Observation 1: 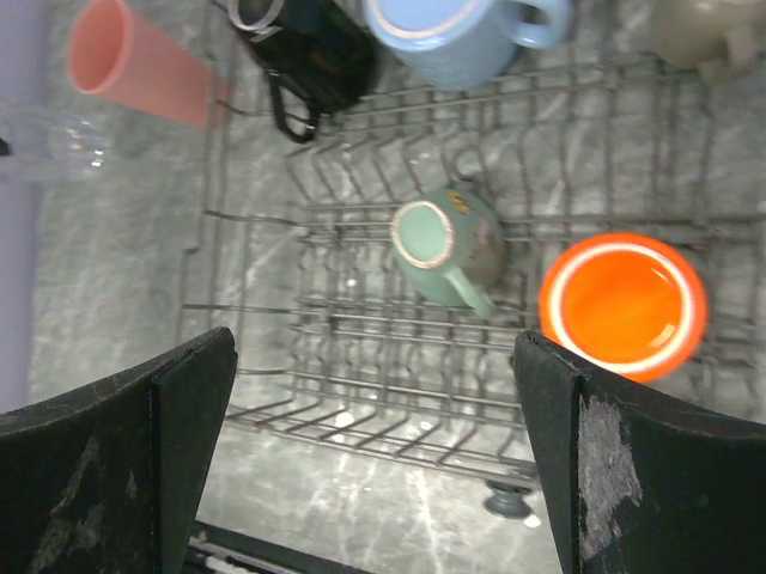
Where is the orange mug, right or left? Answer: right
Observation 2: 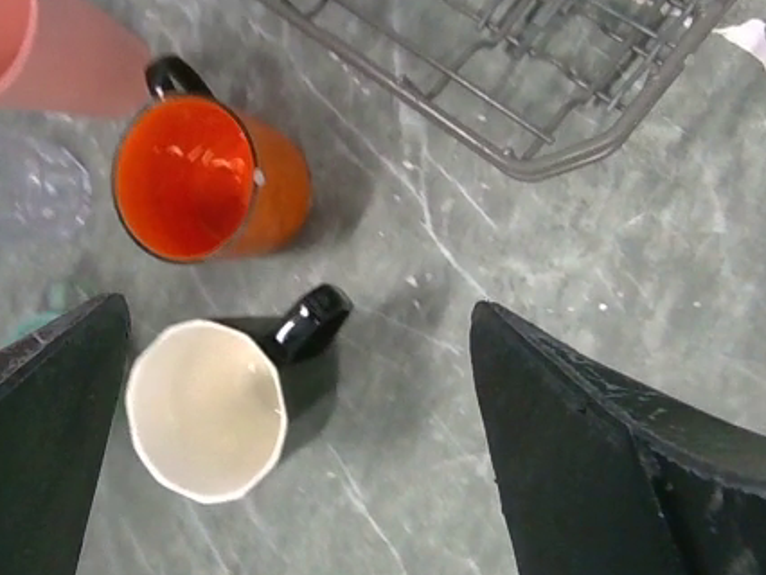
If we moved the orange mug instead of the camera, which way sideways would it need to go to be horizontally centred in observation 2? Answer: right
